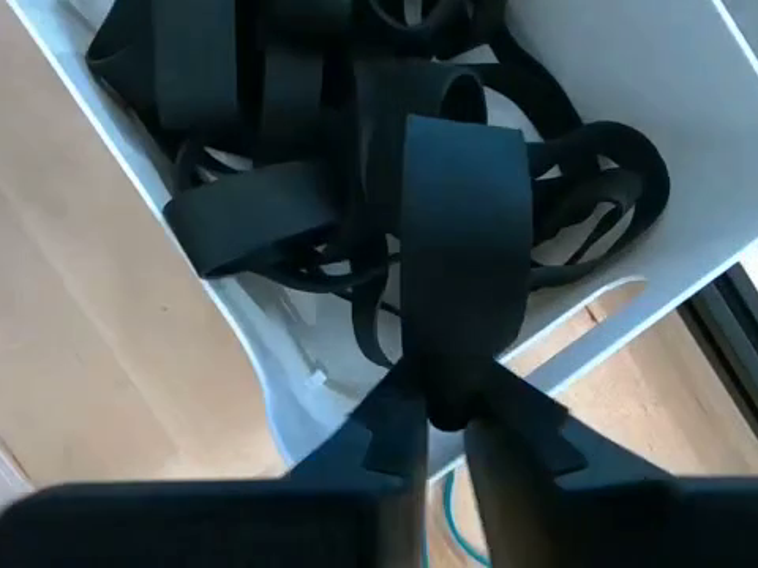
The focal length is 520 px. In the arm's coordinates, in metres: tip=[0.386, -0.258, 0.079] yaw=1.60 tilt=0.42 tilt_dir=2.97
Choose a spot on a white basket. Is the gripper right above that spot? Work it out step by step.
White basket: pixel (652, 63)
Where the gripper would land: (410, 345)
Offset right in the image: about 0.057 m
Offset up in the image: about 0.078 m
Image right, in the arm's axes = (cos(yaw), sin(yaw)) = (cos(1.60), sin(1.60)) = (-0.029, 1.000)
Image up, in the arm's axes = (-sin(yaw), cos(yaw)) = (-1.000, -0.029)
Move = offset right * image right + offset up * image up = 0.057 * (-0.029, 1.000) + 0.078 * (-1.000, -0.029) = (-0.080, 0.055) m
Goal = tip + move = (0.386, -0.258) + (-0.080, 0.055) = (0.306, -0.203) m
Length of the move = sqrt((-0.080)^2 + 0.055^2) = 0.097 m
Lined up (within 0.02 m)? 0.097 >= 0.02, so no
